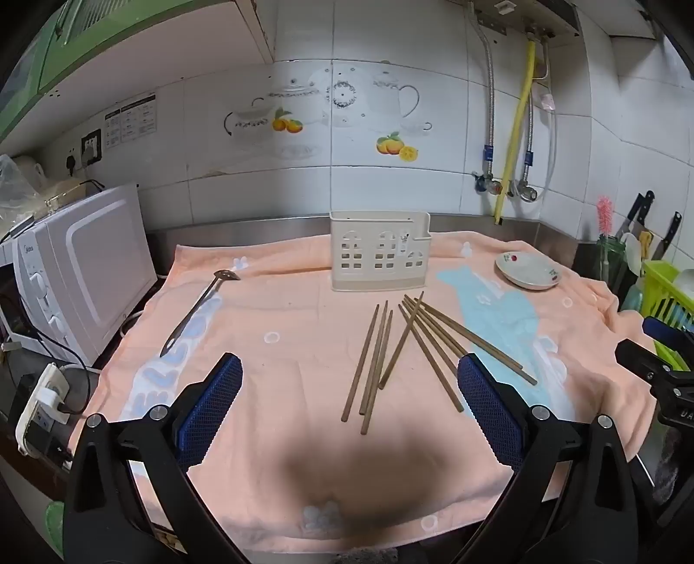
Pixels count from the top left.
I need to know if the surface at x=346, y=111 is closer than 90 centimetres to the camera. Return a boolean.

true

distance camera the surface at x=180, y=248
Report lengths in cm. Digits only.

53

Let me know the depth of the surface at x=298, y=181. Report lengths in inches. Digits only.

22

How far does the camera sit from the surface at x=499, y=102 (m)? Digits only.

0.50

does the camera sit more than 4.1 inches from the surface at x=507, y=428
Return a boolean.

false

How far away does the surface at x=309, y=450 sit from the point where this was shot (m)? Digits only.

0.23

